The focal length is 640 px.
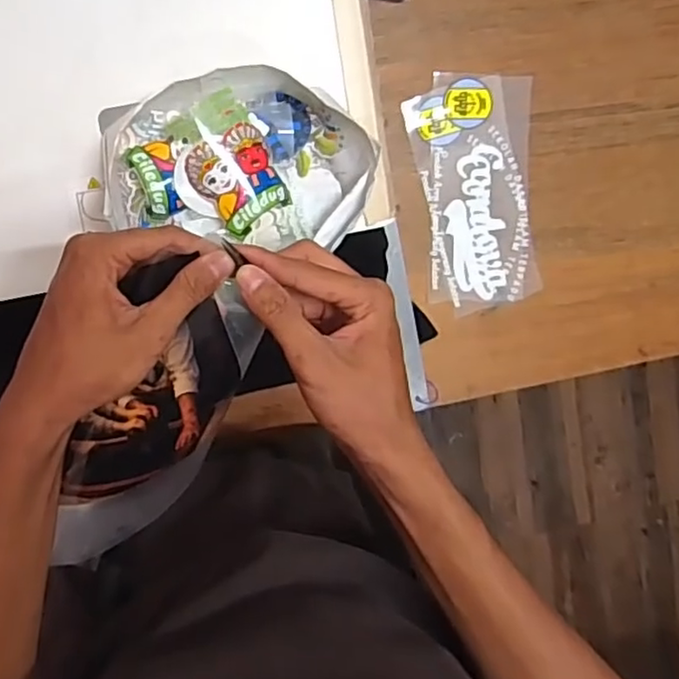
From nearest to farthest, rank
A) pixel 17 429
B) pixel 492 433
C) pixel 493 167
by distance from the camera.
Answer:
pixel 17 429 → pixel 493 167 → pixel 492 433

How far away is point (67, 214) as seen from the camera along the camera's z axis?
46.4cm

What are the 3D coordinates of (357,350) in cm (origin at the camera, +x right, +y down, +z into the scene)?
(0.8, 0.4, 36.0)

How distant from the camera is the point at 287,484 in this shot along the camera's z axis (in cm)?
52.2

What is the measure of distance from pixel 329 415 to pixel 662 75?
25.02 inches

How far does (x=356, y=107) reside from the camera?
50.4 cm

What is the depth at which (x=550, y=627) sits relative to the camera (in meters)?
0.393

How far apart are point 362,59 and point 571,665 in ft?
1.359

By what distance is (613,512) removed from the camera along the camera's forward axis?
1905mm

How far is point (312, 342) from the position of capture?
350 mm

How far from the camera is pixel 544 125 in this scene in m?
0.734

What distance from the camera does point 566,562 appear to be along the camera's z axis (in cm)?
190.3

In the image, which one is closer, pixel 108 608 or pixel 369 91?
pixel 108 608

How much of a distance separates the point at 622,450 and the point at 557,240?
1.215 metres

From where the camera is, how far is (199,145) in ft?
1.469

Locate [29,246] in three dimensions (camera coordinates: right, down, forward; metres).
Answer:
(-0.241, -0.071, 0.463)

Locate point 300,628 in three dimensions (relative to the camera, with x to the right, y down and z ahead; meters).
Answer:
(-0.024, 0.146, 0.365)

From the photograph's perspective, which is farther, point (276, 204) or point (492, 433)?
point (492, 433)

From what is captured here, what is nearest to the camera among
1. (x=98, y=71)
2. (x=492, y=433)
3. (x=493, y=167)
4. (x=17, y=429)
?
(x=17, y=429)

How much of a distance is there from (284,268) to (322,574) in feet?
0.612

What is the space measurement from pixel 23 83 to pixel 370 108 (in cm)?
27.5

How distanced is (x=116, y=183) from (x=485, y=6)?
0.457 meters

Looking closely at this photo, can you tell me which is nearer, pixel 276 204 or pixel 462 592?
pixel 462 592
